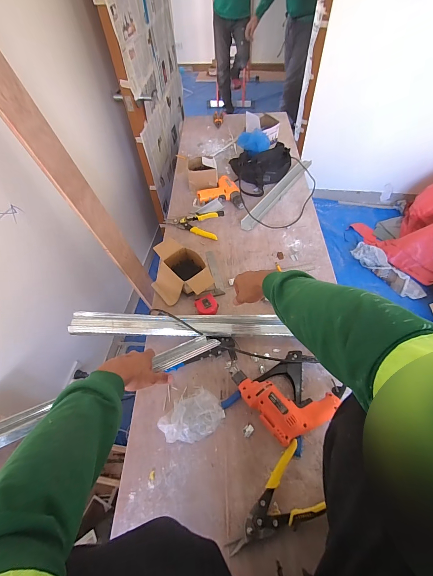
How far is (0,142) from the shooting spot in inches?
28.13

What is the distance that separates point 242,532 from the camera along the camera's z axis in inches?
21.74

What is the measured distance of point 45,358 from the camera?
39.23 inches

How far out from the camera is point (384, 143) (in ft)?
6.276

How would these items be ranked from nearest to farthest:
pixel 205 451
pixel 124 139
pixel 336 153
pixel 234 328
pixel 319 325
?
pixel 319 325 < pixel 205 451 < pixel 234 328 < pixel 124 139 < pixel 336 153

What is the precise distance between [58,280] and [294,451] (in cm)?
96.8

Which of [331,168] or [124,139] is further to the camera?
[331,168]

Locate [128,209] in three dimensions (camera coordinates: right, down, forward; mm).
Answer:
(-475, -427, 1495)

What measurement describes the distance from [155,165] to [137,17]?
51.7 cm

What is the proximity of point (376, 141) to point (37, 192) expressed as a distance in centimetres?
211.8

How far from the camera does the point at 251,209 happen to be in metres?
1.091

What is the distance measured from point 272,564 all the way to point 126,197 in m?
1.485

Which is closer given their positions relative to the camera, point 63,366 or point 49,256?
point 49,256

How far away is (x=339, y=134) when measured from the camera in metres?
2.041

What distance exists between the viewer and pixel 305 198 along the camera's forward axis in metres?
1.114

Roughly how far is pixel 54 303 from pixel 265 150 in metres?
1.016

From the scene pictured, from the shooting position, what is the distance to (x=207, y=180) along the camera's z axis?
3.727 ft

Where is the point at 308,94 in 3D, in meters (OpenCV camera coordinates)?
(0.522, -1.096, 1.555)

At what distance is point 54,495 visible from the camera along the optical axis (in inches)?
10.52

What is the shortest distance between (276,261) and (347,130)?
1.667 meters

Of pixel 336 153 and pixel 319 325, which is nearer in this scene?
pixel 319 325

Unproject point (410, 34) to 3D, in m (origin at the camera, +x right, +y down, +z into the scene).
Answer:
(1.072, -1.404, 1.521)

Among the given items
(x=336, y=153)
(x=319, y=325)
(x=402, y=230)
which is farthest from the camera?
(x=336, y=153)
